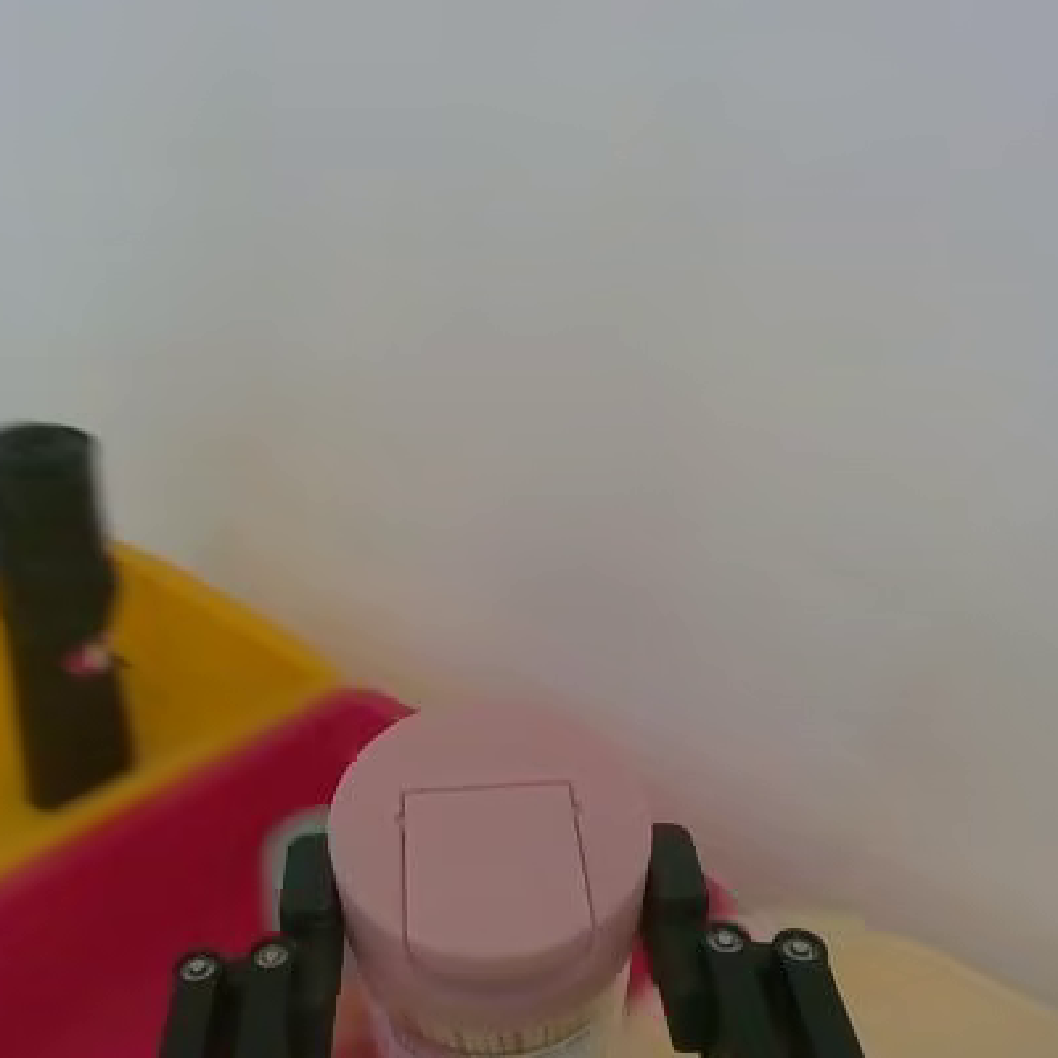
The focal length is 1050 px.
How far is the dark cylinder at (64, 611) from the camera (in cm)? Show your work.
Physical size ≈ 4.2 cm
Edges: (1, 623), (113, 603)
Size in the image = √((113 - 1)² + (623 - 603)²) = 114 px
Depth = focal length · physical size / size in the image = 1050 · 4.2 / 114 = 38.7 cm
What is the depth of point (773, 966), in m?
0.146
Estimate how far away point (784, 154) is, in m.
0.307
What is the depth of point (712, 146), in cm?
31.9
